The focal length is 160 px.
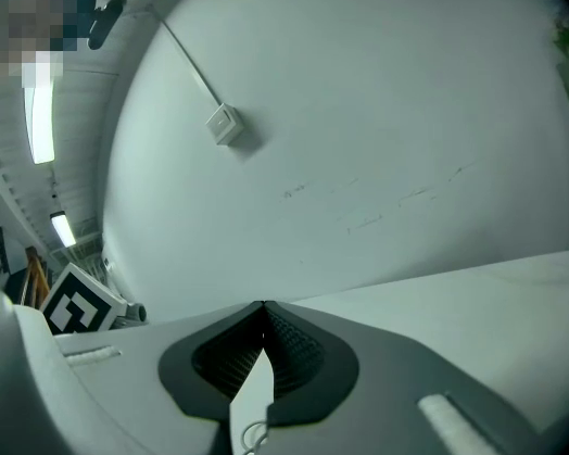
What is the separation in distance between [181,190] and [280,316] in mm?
662

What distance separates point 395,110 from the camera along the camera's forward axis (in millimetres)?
262

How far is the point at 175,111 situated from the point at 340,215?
689mm

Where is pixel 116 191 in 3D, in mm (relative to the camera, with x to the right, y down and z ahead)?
(-1408, -304, 966)

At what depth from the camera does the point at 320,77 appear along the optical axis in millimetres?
289

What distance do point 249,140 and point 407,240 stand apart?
464 millimetres

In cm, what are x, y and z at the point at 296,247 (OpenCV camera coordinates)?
(3.4, 5.3, 44.7)

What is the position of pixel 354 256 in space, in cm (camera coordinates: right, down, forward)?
(17.5, 7.3, 39.4)

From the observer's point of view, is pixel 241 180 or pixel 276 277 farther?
pixel 276 277

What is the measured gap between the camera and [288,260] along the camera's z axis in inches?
18.54

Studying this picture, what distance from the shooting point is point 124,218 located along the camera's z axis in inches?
40.31

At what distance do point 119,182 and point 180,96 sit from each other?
1003 mm

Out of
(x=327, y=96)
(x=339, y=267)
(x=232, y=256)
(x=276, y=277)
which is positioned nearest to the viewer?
(x=327, y=96)

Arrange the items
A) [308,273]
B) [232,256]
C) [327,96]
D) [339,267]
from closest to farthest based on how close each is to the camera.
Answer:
[327,96] → [339,267] → [308,273] → [232,256]

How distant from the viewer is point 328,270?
0.43m

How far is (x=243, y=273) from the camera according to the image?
0.56 metres

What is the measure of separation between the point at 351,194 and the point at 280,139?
213 mm

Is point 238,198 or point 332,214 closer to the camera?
point 332,214

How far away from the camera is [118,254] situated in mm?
1540

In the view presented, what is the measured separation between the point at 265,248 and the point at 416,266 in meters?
0.41

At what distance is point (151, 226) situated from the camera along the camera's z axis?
0.79m

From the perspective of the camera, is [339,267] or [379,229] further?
[339,267]

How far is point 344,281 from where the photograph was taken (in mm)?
422
